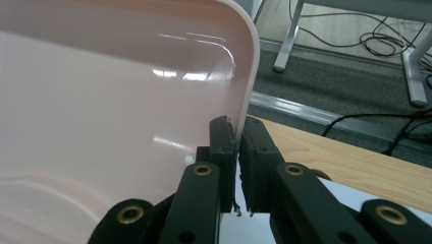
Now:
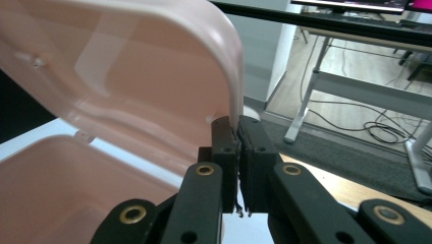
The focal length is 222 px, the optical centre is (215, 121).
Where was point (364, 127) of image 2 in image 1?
[360, 41]
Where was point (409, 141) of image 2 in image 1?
[407, 51]
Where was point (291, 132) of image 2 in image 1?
[281, 59]
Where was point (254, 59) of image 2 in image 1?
out of view
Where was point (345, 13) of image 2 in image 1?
out of view
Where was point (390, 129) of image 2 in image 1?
[388, 39]
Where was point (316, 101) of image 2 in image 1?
[307, 15]
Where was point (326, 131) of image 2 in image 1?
[319, 52]
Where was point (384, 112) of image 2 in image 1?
[384, 19]
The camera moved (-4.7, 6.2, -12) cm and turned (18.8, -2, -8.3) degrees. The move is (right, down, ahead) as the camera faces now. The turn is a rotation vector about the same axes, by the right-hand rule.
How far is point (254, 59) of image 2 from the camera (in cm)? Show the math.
Match in image 1: out of view, so can't triangulate
Estimated depth: about 164.7 cm
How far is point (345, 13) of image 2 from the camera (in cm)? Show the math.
Match in image 1: out of view, so can't triangulate
Estimated depth: about 101.1 cm
